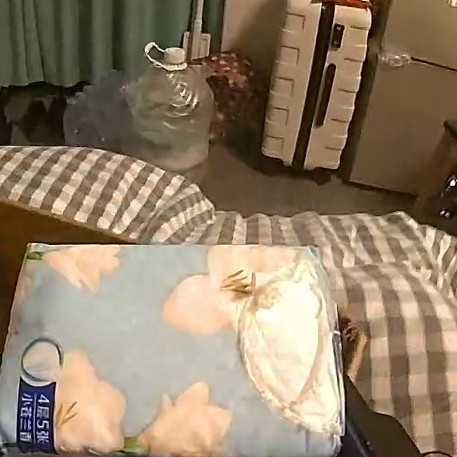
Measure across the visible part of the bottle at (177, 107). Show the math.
Physical size: about 26.4 cm
Opposite edges: (125, 102), (212, 112)
Size in the image = sqrt((212 - 125)^2 + (112 - 102)^2) = 88 px
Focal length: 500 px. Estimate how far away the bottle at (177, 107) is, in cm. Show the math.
Distance from the camera = focal length * physical size / size in the image = 500 * 26.4 / 88 = 150.0 cm
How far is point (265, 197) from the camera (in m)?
1.593
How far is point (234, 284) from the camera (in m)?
0.108
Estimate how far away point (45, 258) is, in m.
0.115
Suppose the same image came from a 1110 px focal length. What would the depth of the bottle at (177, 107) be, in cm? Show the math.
Distance from the camera = focal length * physical size / size in the image = 1110 * 26.4 / 88 = 333.0 cm
